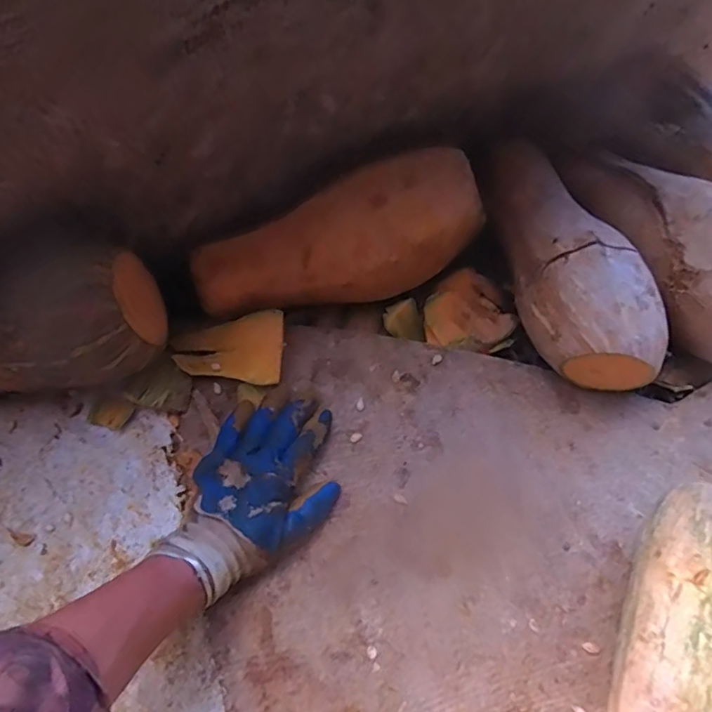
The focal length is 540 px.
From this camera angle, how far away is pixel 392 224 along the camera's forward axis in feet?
1.659

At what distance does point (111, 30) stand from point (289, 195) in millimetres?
225

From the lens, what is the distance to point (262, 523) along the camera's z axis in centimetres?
42.1

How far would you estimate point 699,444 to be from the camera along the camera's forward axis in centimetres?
48.4

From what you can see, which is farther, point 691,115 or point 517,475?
point 691,115

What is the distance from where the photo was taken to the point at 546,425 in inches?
19.25

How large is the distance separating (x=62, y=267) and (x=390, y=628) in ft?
1.274

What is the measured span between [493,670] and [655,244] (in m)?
0.389

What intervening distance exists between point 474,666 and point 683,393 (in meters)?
0.309

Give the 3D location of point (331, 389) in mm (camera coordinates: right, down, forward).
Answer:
(-23, 32, 510)

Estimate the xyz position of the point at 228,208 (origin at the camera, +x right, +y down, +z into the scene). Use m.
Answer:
(-0.126, -0.145, 0.533)

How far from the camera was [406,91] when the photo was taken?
0.503 meters

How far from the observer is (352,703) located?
1.322 ft

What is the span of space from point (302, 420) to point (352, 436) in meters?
0.048

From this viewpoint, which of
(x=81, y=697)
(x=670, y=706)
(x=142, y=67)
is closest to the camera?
(x=81, y=697)

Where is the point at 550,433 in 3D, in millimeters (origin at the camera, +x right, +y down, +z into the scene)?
(175, 70, 485)

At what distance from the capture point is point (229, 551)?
40.8 centimetres

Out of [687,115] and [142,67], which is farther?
[687,115]

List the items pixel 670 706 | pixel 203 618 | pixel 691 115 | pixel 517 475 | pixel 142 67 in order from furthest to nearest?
1. pixel 691 115
2. pixel 517 475
3. pixel 203 618
4. pixel 142 67
5. pixel 670 706

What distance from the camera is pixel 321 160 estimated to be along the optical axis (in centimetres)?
53.3

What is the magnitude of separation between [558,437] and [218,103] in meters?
0.405

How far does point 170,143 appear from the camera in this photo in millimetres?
446
